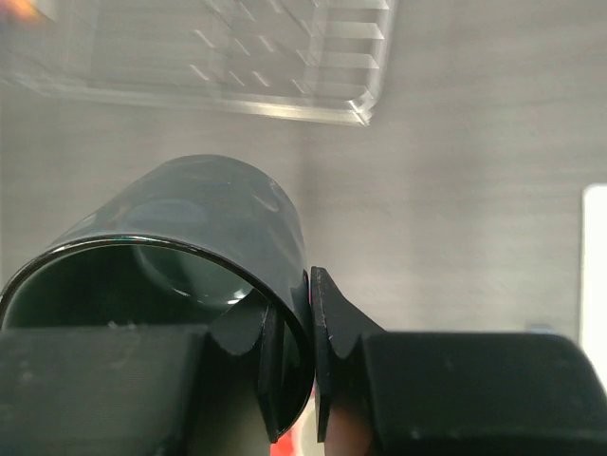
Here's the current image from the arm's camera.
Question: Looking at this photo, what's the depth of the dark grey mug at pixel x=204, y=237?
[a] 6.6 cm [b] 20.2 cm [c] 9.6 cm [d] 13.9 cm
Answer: c

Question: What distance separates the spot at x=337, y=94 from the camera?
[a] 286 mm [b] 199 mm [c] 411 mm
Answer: c

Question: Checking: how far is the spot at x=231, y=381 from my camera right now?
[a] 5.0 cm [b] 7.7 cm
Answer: a

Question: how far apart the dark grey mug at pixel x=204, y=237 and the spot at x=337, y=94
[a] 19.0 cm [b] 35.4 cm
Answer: b

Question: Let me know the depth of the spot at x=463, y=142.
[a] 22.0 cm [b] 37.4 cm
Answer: b

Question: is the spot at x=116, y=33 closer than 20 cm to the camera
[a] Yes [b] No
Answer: b

